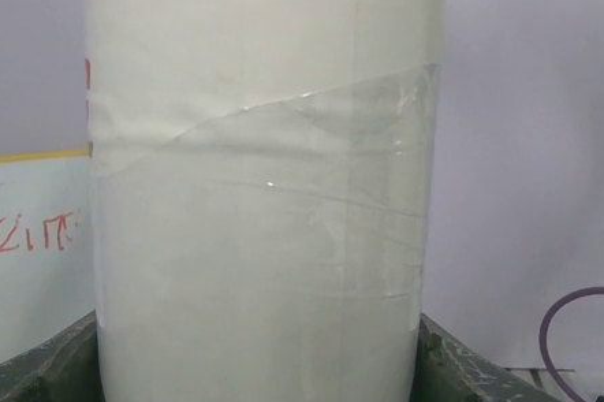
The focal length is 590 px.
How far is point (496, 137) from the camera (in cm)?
57.4
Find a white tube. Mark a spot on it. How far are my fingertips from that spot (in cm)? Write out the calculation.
Where the fingertips would meet: pixel (266, 311), depth ≈ 14.9 cm
White tube: pixel (265, 11), depth ≈ 7.7 cm
Ahead = object depth - fingertip depth = 7.7 - 14.9 = -7.2 cm
Right of the fingertips ≈ 0.3 cm
Down from the fingertips ≈ -4.7 cm
Distance = √(ahead² + right² + down²) = √((-7.2)² + 0.3² + (-4.7)²) = 8.6 cm
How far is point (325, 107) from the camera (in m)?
0.080
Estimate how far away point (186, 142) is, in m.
0.081
